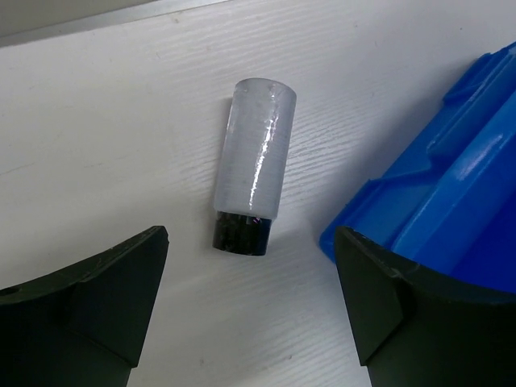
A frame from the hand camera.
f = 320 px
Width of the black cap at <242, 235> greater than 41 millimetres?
no
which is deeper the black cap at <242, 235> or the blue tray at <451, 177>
the black cap
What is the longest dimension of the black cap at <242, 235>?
about 2.7 centimetres
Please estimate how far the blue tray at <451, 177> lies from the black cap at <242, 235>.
about 9.4 centimetres
